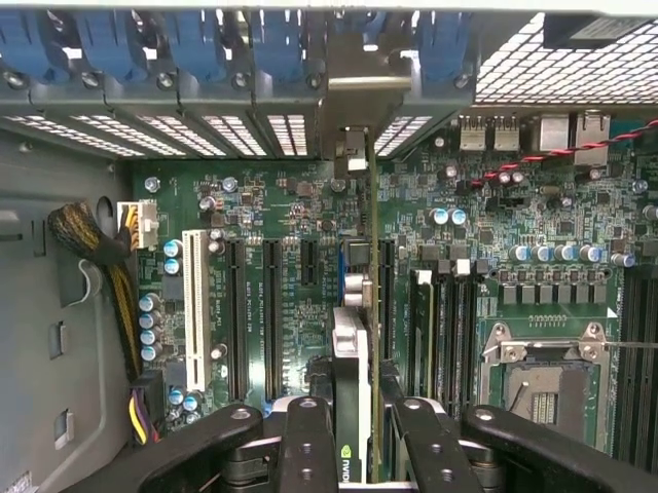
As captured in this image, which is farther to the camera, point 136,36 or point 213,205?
point 213,205

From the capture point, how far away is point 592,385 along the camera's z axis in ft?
0.776

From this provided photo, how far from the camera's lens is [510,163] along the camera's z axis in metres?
0.222

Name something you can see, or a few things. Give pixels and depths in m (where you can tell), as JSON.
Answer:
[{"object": "motherboard", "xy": [289, 206], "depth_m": 0.223}, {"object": "gpu", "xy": [350, 338]}]

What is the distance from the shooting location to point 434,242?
22.7 cm

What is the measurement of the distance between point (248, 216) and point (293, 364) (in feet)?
0.286

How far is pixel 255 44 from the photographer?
0.099 metres

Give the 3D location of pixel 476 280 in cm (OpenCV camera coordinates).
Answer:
(7.9, 1.6, 21.5)

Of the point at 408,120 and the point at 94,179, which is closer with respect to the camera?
the point at 408,120

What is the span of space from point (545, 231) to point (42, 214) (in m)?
0.246

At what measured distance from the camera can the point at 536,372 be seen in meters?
0.232

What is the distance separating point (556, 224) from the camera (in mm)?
228

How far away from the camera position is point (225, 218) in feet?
0.729

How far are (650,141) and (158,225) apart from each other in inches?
10.75

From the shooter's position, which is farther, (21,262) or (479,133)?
(479,133)

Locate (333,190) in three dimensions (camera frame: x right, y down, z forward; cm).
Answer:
(0.3, -3.3, 22.1)

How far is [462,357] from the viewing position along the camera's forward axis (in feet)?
0.756

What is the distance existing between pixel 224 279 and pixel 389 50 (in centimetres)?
15.3
